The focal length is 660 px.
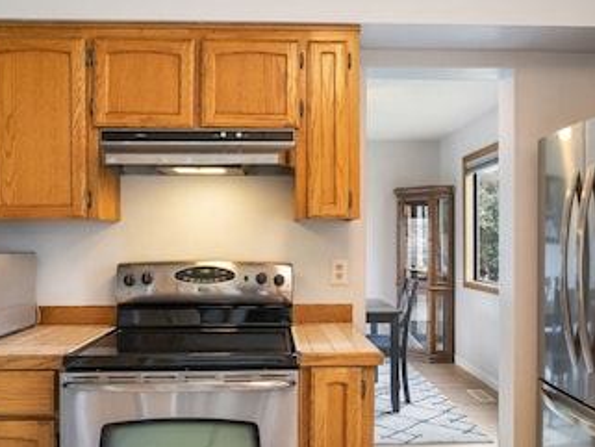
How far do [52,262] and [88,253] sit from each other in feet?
0.51

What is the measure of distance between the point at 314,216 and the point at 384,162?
202 inches

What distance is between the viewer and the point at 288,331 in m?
2.74

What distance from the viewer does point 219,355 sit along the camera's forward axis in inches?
85.3

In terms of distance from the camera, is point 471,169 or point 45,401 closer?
point 45,401

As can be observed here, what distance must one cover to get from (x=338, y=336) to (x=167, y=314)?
0.76 m

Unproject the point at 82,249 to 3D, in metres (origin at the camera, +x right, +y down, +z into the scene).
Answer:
(-0.94, 0.12, 2.92)

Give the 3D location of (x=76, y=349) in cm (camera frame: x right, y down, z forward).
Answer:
(-76, 43, 227)

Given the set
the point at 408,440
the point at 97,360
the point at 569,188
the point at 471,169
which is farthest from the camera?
the point at 471,169

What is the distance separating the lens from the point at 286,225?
298 centimetres

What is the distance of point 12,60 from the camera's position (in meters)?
2.62

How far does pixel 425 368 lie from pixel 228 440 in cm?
488

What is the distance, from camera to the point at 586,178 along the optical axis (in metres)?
2.40

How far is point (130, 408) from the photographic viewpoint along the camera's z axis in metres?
2.12

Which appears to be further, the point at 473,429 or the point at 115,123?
the point at 473,429

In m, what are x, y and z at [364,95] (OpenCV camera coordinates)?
(0.31, -0.59, 3.09)

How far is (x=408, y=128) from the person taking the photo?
266 inches

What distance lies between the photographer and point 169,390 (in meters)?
2.13

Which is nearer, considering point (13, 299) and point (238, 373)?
point (238, 373)

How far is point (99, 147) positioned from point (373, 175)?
5.29 meters

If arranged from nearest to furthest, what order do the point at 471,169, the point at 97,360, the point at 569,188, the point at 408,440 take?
the point at 97,360 → the point at 569,188 → the point at 408,440 → the point at 471,169

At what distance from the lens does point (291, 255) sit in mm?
2966

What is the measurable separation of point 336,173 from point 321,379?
0.84m
